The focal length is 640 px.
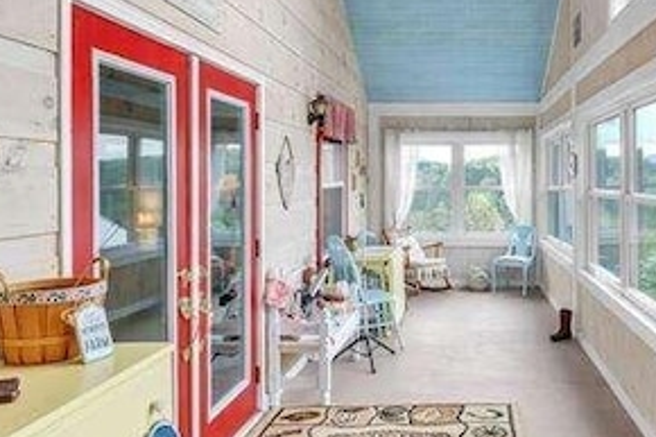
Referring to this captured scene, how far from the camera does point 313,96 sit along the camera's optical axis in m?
4.85

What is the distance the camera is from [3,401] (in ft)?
4.56

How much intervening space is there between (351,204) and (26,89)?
4.77 meters

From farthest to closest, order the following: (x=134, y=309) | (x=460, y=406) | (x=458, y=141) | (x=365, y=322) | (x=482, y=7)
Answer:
(x=458, y=141) > (x=482, y=7) > (x=365, y=322) > (x=460, y=406) > (x=134, y=309)

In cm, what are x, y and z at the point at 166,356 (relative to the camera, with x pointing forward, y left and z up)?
(175, 38, -33)

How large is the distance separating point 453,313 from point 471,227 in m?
1.89

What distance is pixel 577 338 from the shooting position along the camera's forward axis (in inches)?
192

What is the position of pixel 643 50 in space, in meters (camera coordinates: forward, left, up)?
(2.97, -1.61, 0.86)

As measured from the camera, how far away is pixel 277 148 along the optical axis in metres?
4.00

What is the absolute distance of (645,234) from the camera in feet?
10.8

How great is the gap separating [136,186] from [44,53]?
26.6 inches

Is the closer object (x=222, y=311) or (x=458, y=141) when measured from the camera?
(x=222, y=311)

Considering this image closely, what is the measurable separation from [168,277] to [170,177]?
388 mm

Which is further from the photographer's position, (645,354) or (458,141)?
(458,141)

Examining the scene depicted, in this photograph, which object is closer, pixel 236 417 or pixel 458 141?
pixel 236 417

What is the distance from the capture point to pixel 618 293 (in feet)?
12.3

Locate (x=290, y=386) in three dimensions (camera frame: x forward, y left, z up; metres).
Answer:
(4.27, 0.19, -1.04)

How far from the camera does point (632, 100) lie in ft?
11.1

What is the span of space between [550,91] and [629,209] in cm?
308

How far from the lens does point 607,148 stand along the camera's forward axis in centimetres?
422

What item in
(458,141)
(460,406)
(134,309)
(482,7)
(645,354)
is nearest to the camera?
(134,309)

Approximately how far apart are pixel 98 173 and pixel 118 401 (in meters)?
0.92

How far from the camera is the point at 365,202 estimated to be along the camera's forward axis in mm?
7401
